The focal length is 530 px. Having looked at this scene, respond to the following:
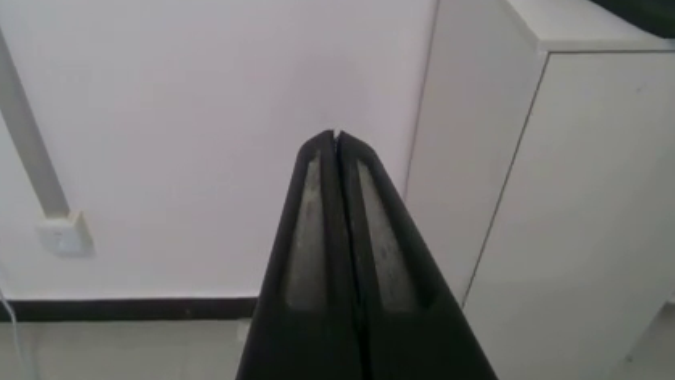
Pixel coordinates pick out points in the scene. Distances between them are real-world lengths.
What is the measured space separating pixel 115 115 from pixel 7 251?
30.8cm

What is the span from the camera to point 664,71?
0.34 metres

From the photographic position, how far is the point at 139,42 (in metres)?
0.53

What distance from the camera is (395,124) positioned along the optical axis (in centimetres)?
63.2

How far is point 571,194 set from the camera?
411mm

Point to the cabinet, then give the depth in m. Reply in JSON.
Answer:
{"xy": [585, 231], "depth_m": 0.445}

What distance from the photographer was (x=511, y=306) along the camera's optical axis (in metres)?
0.51

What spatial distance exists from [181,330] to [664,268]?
25.85 inches

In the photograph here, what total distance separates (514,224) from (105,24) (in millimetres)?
433

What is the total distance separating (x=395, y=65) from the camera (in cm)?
58.1

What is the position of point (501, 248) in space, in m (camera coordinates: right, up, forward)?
(0.134, -0.048, 0.448)

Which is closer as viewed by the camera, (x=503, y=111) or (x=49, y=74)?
(x=503, y=111)

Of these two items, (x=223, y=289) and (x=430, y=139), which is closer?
(x=430, y=139)

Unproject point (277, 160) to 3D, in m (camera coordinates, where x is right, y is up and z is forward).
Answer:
(-0.077, 0.038, 0.651)

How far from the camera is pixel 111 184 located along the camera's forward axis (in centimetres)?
64.9

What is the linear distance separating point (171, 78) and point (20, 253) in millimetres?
382

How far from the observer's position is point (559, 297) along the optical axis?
512mm

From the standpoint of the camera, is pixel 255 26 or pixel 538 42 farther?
pixel 255 26
